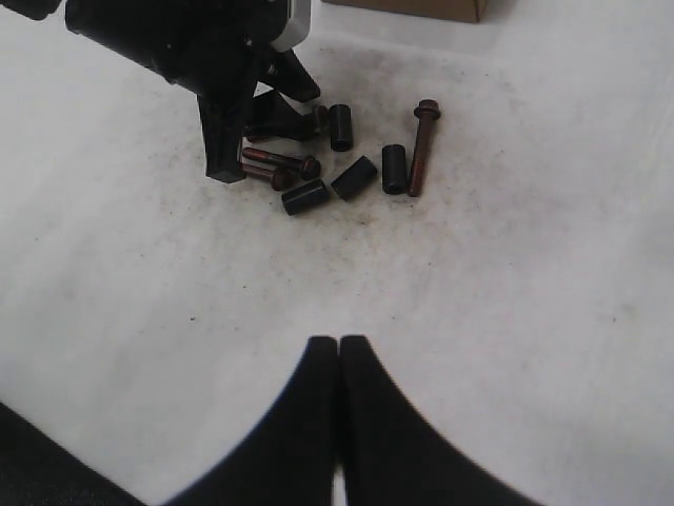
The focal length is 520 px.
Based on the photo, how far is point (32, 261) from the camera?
471 mm

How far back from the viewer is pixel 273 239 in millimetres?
404

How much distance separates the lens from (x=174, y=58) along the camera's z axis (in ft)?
1.010

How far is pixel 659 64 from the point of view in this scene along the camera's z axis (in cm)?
36.0

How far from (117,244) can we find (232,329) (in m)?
0.142

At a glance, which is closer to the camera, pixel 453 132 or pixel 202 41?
pixel 202 41

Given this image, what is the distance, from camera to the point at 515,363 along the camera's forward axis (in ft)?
1.052

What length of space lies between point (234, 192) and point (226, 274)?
0.071 m

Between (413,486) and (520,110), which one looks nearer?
(413,486)

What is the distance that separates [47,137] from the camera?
52.3 centimetres

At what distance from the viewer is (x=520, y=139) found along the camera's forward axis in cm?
37.2

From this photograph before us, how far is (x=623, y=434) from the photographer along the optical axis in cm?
29.1

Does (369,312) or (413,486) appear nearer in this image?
(413,486)

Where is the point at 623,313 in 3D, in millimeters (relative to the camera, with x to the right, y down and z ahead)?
(172, 50, 312)

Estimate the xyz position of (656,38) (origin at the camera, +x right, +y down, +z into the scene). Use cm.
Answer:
(22.6, -13.5, 36.8)

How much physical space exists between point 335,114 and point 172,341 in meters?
0.217

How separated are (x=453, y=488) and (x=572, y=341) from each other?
11.25 inches

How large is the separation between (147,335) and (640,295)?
1.138 feet

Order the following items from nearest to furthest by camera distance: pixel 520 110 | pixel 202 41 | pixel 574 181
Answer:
pixel 202 41 < pixel 574 181 < pixel 520 110

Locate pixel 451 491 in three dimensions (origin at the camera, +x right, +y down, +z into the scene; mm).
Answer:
(13, 31, 62)

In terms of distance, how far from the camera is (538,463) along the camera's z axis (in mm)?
298

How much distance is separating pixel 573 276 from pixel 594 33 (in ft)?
0.616

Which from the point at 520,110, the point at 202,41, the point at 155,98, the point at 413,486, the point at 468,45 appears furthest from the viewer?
the point at 155,98
